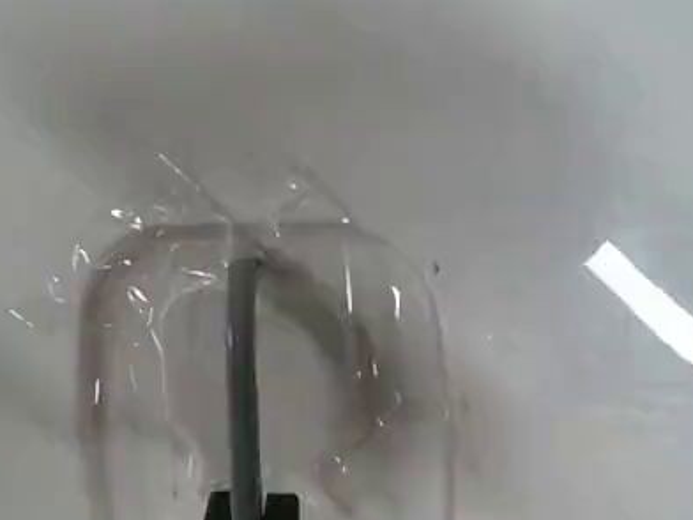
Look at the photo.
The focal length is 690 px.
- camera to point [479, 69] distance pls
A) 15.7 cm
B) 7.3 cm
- A
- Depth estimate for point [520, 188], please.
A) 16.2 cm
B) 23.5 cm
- A
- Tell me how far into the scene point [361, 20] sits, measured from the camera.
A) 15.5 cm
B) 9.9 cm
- A
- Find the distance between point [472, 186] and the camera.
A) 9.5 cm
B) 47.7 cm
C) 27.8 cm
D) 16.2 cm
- D
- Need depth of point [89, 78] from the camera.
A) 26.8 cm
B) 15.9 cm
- B
